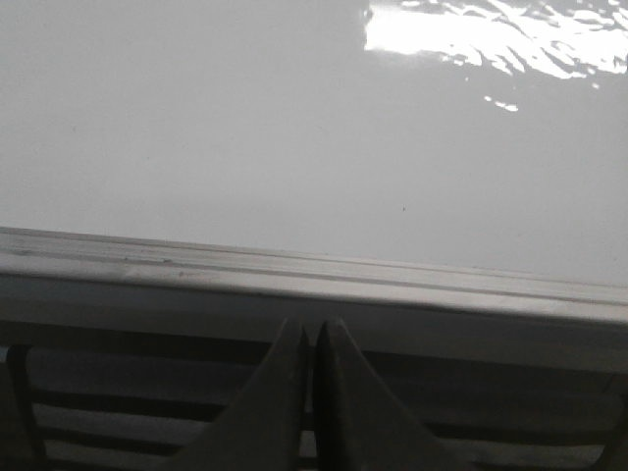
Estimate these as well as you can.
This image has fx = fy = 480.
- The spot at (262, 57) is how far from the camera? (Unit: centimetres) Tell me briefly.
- Somewhere near 21.9 centimeters.
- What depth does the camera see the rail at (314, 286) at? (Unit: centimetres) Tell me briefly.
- I'd say 19.3 centimeters.
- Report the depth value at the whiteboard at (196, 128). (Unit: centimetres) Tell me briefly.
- It's about 21.6 centimeters away.
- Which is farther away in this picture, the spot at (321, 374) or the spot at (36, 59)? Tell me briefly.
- That's the spot at (36, 59).
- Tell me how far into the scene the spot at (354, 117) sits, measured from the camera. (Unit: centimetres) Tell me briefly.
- I'd say 21.8 centimeters.
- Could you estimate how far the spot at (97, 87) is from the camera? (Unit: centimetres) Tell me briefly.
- It's roughly 21.6 centimeters from the lens.
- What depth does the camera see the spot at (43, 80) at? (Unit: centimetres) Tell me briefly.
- Close to 21.5 centimeters.
